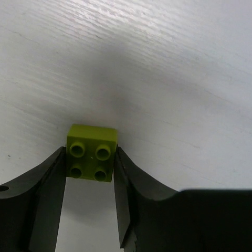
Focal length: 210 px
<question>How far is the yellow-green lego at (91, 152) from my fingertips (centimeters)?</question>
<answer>It's 1.7 centimeters.</answer>
